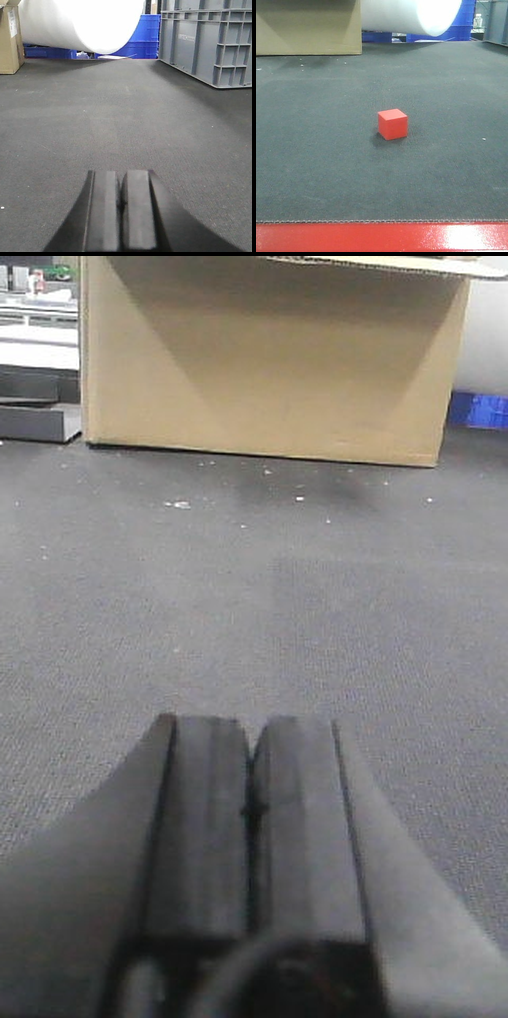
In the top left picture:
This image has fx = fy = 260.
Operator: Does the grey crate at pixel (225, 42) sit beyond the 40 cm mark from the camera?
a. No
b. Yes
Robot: b. Yes
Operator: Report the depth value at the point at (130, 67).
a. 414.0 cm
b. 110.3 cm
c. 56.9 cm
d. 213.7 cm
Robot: b. 110.3 cm
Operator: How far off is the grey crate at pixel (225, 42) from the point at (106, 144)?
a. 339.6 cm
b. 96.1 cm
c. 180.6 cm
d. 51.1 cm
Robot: d. 51.1 cm
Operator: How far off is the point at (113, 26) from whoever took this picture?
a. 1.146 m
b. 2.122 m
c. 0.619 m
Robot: a. 1.146 m
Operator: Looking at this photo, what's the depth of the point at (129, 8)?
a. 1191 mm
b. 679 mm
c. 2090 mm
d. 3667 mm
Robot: a. 1191 mm
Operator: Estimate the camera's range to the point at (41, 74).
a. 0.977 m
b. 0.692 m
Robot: a. 0.977 m
